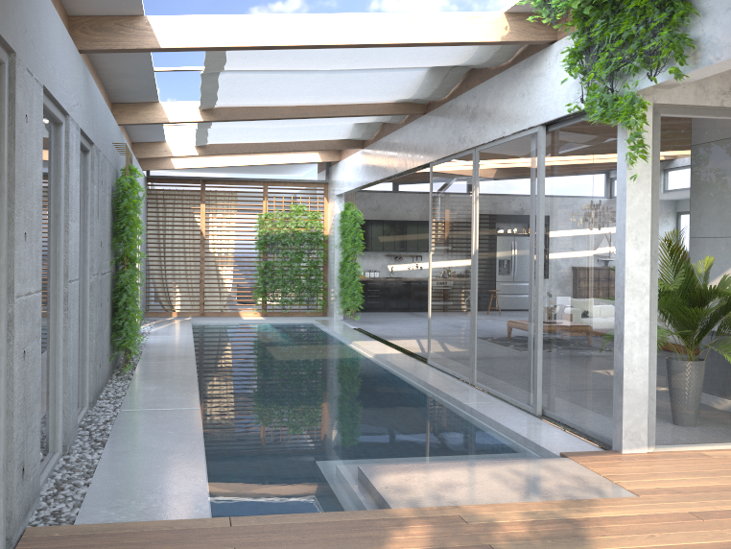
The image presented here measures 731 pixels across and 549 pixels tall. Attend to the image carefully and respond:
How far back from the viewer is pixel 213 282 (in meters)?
19.2

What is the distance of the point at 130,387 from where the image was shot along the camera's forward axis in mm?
9264

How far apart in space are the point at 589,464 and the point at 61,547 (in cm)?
364

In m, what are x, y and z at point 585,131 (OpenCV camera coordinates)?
(1.88, -1.23, 7.27)

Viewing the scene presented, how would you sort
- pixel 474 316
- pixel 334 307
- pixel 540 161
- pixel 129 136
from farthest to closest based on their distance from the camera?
1. pixel 334 307
2. pixel 129 136
3. pixel 474 316
4. pixel 540 161

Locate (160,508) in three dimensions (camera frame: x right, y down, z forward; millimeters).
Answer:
(-1200, 1368, 4995)

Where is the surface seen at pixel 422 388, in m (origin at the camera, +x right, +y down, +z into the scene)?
(0.67, 1.33, 9.95)

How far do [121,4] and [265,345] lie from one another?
27.3 ft

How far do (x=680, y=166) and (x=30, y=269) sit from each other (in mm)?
4747

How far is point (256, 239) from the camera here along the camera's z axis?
19.3m

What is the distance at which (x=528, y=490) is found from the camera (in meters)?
5.45

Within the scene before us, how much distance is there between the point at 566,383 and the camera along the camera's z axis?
25.0 feet

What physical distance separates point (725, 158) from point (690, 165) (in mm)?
312

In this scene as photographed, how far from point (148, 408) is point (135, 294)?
2015mm

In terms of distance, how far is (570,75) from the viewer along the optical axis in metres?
7.05

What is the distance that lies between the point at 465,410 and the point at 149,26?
185 inches

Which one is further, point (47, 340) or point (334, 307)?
point (334, 307)

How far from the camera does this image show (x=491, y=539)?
450cm

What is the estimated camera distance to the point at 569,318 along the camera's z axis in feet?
24.8

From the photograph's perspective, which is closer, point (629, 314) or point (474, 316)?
point (629, 314)

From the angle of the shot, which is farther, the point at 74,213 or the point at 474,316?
the point at 474,316

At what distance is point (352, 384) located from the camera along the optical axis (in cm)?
1016

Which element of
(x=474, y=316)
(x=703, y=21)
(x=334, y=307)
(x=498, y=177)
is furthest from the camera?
(x=334, y=307)
